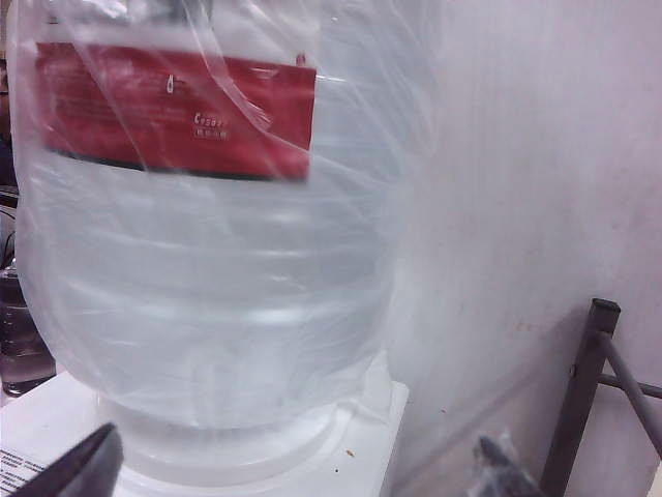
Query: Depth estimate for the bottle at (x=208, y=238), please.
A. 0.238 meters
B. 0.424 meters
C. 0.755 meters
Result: A.
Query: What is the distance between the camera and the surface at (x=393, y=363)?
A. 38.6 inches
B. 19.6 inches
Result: B.
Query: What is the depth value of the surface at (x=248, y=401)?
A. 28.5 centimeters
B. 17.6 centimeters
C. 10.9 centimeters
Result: A.
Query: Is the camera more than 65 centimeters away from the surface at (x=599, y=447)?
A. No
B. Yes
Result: A.
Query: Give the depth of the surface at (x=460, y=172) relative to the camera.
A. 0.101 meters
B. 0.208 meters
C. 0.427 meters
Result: C.
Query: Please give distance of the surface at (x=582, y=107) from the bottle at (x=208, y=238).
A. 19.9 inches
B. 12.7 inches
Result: B.
